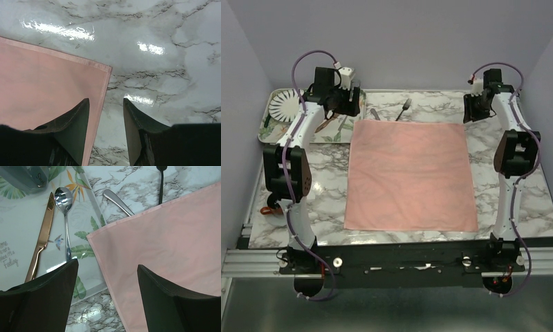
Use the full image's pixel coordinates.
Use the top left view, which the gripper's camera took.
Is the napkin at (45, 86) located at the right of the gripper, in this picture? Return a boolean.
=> false
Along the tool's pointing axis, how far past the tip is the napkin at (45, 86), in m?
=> 0.055 m
